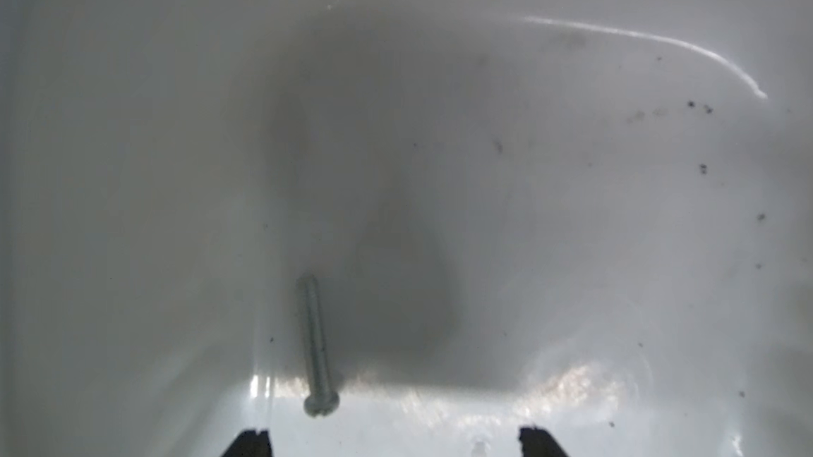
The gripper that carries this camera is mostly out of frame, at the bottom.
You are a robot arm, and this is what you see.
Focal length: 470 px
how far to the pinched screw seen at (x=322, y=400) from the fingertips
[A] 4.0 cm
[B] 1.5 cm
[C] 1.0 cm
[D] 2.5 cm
[A] 4.0 cm
